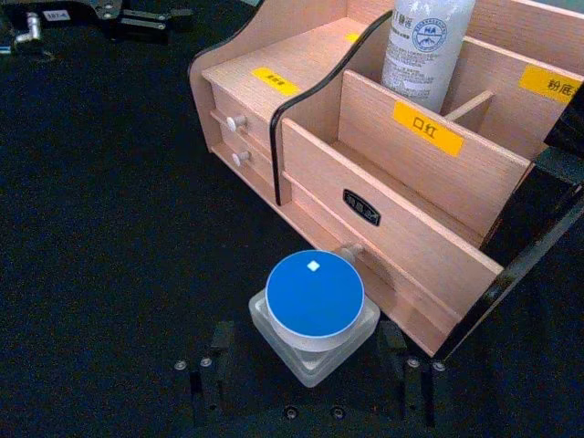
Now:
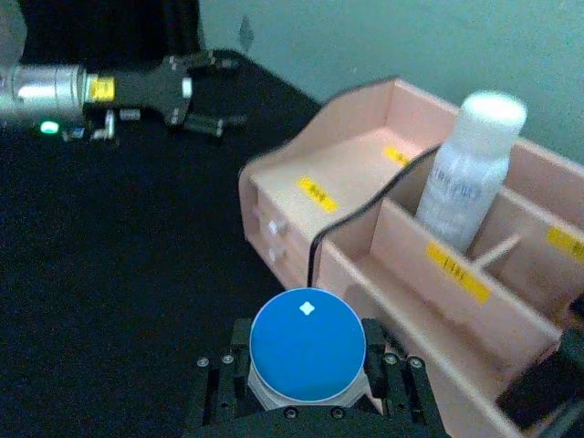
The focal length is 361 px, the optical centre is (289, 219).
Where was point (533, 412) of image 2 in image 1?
[512, 251]
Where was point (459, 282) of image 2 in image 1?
[431, 140]
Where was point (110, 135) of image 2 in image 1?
[36, 38]
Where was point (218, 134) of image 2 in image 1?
[161, 28]
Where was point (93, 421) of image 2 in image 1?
[62, 336]
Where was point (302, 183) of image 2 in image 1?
[259, 73]
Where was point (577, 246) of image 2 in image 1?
[552, 82]
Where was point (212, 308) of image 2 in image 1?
[179, 220]
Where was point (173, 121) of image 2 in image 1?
[107, 16]
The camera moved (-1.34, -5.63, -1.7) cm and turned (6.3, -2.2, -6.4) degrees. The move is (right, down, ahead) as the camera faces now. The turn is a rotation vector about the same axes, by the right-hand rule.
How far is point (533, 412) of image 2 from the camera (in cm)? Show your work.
Match in image 1: (512, 251)
Lens distortion: small
Corrected for the turn = (512, 251) rotated by (-6.3, 2.2, 6.4) degrees = (529, 320)
Shift in y = 320 - 412 = -92 px
Pixels from centre = 320 - 219 = 101 px
Depth = (focal length × move down - pixels from centre × move ahead) / shift = (361 × (-5.63) - 101 × (-1.7)) / (-92) = (-2032.43 - (-171.7)) / (-92) = -1860.73 / (-92) = 20.2 cm
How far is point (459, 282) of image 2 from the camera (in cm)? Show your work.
Match in image 1: (431, 140)
Lens distortion: small
Corrected for the turn = (431, 140) rotated by (-6.3, 2.2, 6.4) degrees = (451, 197)
Shift in y = 197 - 282 = -85 px
Pixels from centre = 197 - 219 = -22 px
Depth = (focal length × move down - pixels from centre × move ahead) / shift = (361 × (-5.63) - (-22) × (-1.7)) / (-85) = (-2032.43 - 37.4) / (-85) = -2069.83 / (-85) = 24.4 cm
